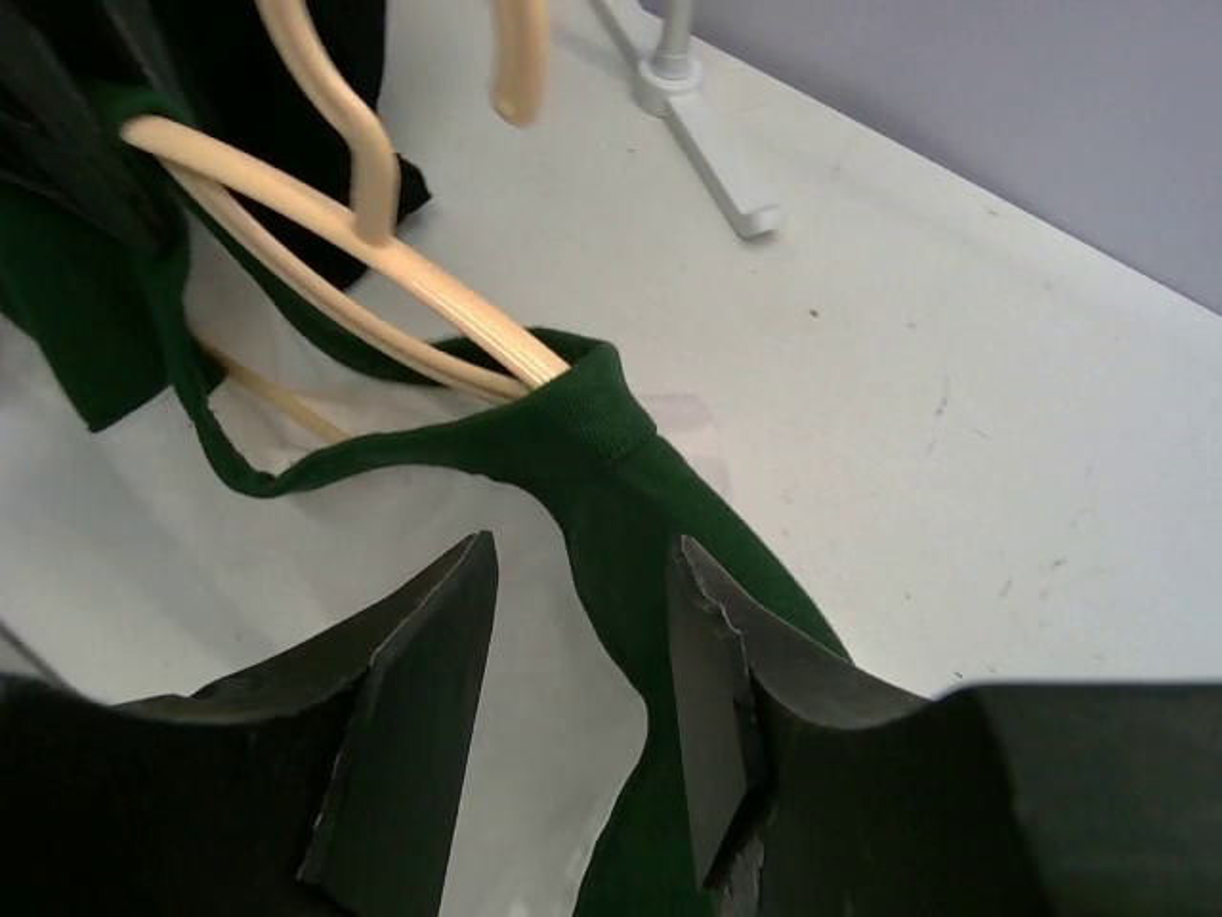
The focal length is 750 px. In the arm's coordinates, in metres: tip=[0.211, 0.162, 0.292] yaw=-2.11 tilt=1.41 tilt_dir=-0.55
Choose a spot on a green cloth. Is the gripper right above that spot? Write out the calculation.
Green cloth: pixel (575, 444)
Going straight down, the gripper lands at: (559, 764)
Offset right in the picture ≈ -0.001 m
Offset up in the picture ≈ 0.034 m
Picture right, in the arm's axes = (cos(yaw), sin(yaw)) = (cos(-2.11), sin(-2.11)) = (-0.513, -0.858)
Picture up, in the arm's axes = (-sin(yaw), cos(yaw)) = (0.858, -0.513)
Move = offset right × picture right + offset up × picture up = -0.001 × (-0.513, -0.858) + 0.034 × (0.858, -0.513) = (0.030, -0.017) m
Target = tip + move = (0.211, 0.162) + (0.030, -0.017) = (0.241, 0.145) m
Length of the move = √(0.030² + (-0.017)²) = 0.034 m
Lined up (within 0.02 m)? 0.034 ≥ 0.02, so no
